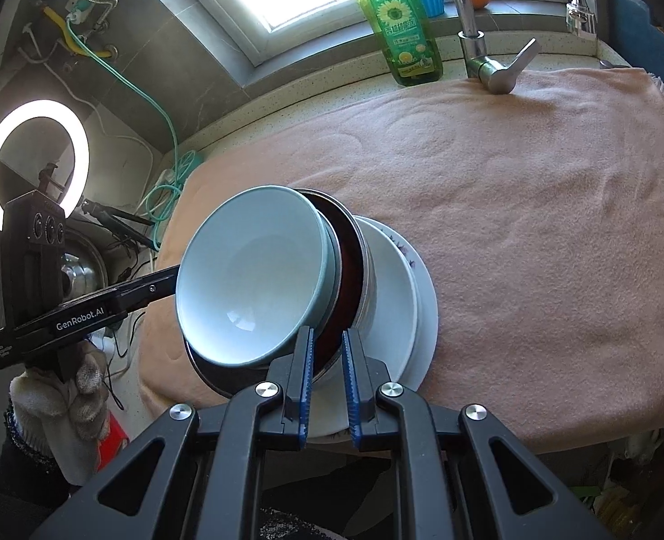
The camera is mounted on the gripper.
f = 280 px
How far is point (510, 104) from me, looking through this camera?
24.2 cm
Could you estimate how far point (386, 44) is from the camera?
31.3 cm
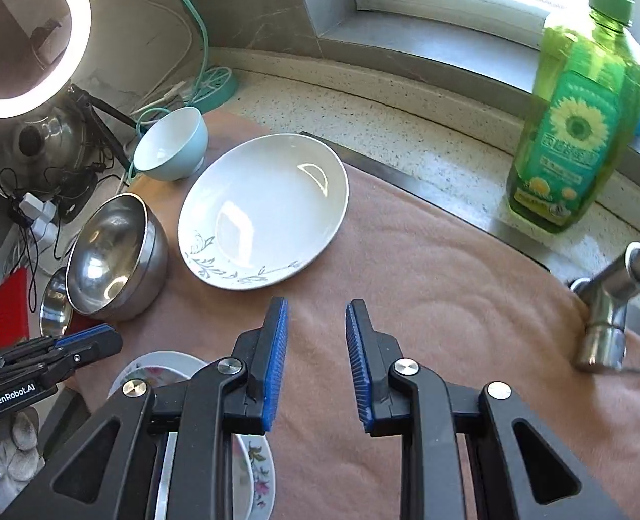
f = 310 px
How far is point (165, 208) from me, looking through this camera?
36.6 cm
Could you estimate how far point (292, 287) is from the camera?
27.5 cm
